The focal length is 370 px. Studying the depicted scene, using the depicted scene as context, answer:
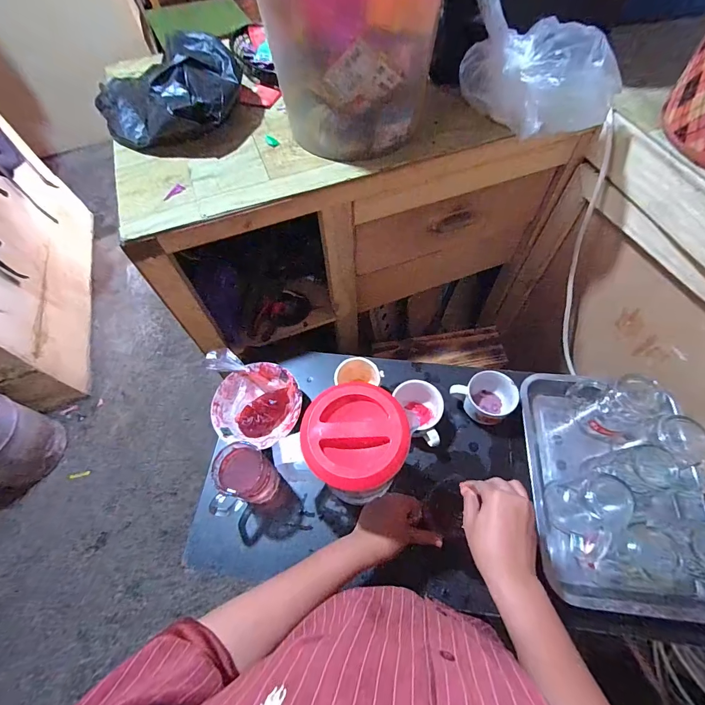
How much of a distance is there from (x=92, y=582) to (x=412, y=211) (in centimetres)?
160.9

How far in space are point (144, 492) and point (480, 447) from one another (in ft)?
4.271

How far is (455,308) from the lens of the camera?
1.098 meters

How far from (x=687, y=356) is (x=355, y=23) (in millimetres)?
726

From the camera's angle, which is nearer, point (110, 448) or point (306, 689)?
point (306, 689)

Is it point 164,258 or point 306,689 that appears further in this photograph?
point 164,258

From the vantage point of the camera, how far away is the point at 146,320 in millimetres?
1784

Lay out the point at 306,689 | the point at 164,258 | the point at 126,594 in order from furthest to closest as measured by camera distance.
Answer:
the point at 126,594 → the point at 164,258 → the point at 306,689

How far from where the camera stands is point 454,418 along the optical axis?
2.201 feet

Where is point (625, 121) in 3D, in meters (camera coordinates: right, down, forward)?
(0.438, -0.370, 0.596)

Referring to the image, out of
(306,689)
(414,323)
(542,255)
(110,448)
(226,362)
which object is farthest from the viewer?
(110,448)

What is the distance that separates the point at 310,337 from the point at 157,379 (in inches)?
41.51

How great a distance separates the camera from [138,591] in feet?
4.083

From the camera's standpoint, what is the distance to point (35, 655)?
121.7 cm

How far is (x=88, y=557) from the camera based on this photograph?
1.336 m

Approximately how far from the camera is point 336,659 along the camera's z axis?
247 mm

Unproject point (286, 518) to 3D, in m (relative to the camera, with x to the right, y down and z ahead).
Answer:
(-0.107, 0.271, 0.608)

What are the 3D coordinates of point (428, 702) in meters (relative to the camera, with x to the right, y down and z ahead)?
(0.046, 0.211, 0.224)

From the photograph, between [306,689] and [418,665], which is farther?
[418,665]

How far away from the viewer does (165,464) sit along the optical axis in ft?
4.703

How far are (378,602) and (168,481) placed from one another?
1.272 metres

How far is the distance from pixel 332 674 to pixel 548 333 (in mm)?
912

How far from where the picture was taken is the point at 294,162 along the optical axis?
1.902ft
